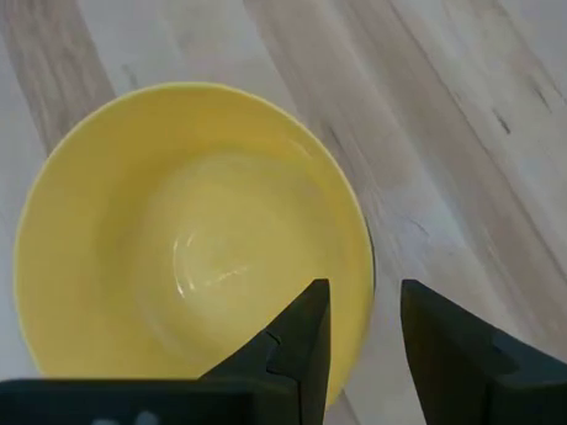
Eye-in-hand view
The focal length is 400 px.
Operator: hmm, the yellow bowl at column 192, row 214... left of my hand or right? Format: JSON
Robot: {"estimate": "left"}
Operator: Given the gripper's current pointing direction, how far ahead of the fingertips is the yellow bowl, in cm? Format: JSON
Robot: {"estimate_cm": 6.8}
